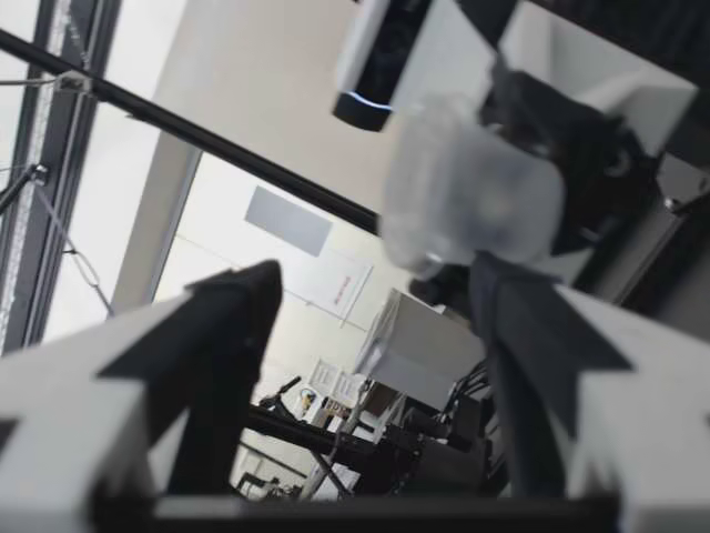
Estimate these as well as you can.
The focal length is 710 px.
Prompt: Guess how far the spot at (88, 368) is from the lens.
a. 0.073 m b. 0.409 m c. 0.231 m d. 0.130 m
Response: a

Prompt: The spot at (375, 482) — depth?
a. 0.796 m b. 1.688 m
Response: a

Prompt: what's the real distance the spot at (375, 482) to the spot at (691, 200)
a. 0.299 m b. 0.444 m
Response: b

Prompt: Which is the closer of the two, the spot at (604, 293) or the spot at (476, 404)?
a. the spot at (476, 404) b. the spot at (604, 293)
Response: b

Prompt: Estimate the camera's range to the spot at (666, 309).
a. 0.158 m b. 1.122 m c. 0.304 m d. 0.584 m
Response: d

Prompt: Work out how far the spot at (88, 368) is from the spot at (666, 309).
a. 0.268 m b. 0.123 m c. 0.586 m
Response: c

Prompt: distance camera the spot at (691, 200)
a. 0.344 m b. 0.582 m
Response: b

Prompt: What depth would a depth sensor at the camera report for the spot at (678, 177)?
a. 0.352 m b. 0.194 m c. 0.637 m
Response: c

